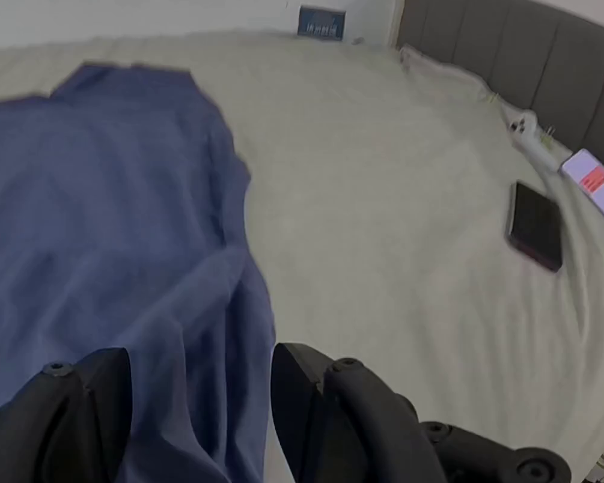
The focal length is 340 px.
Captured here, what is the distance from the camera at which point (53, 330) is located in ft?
0.534

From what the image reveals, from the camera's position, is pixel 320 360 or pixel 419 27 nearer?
pixel 320 360

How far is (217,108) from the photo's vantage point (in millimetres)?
403

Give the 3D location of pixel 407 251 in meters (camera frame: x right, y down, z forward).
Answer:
(0.091, 0.010, 0.293)

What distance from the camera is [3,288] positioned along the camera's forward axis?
165mm

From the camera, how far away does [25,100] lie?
1.044 ft

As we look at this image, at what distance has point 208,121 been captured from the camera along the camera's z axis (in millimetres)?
360

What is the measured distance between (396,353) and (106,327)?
183mm

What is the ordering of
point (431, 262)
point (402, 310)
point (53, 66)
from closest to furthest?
point (402, 310) < point (431, 262) < point (53, 66)

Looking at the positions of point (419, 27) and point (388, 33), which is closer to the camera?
point (419, 27)

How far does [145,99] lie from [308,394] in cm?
40.4

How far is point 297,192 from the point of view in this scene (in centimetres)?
31.6

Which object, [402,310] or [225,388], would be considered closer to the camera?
[225,388]

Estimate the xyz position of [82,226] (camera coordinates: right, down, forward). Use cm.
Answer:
(-16.8, -0.9, 22.6)

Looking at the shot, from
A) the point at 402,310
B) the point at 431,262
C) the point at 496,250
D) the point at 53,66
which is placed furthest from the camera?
the point at 53,66

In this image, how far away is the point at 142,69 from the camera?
1.325ft

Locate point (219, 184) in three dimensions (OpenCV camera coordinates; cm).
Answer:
(-7.1, -4.9, 28.5)

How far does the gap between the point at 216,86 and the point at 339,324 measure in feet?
1.361

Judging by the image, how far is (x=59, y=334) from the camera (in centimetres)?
16.3

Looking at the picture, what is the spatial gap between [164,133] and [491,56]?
82.7cm

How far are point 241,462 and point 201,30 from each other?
1.149 meters

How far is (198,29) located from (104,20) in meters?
0.312

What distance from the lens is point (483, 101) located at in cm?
68.7
